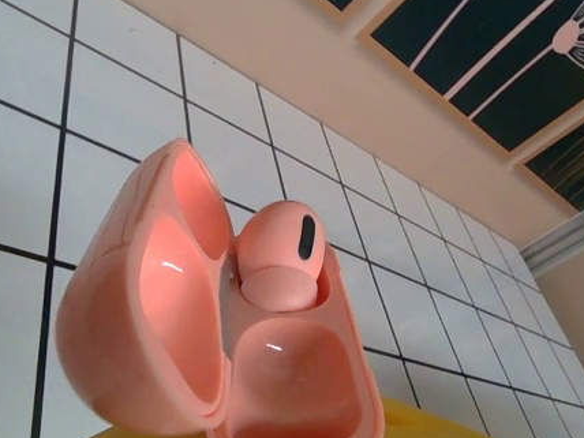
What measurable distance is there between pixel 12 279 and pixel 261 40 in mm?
372

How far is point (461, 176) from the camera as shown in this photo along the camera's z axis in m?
0.771

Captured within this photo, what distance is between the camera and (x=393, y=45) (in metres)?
0.578

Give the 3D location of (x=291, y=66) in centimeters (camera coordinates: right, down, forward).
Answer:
(-0.1, -16.0, 57.0)

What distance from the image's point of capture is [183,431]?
0.199ft

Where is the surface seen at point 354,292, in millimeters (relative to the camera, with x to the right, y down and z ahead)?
(52, 62, 459)

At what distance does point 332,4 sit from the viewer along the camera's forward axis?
0.527m

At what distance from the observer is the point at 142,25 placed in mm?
474

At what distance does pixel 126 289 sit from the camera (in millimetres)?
56

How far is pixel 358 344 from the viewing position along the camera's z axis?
7.8cm

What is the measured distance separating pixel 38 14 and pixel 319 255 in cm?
37.3

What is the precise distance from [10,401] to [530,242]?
910 millimetres

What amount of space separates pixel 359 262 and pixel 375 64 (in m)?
0.229

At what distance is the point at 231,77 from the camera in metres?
0.538

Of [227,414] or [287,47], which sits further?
[287,47]

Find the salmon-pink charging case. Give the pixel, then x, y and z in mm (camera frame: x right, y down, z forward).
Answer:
[295,408], at (0, 25, 71)

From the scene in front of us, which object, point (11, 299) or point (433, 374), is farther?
point (433, 374)

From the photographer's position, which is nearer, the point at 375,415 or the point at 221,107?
the point at 375,415
